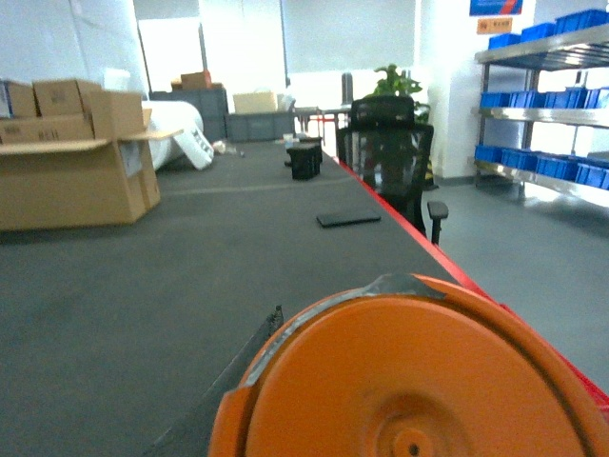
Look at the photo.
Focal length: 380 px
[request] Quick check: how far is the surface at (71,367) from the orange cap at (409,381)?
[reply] 59.5 cm
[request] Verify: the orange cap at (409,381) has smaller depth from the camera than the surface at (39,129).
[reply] yes
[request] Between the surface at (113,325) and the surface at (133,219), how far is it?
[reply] 59.3 cm
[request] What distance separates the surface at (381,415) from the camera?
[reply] 7.5 cm
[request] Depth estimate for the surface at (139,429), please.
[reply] 42.3 cm
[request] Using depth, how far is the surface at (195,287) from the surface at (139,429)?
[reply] 34.5 cm
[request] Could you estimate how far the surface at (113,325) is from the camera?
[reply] 62.9 cm
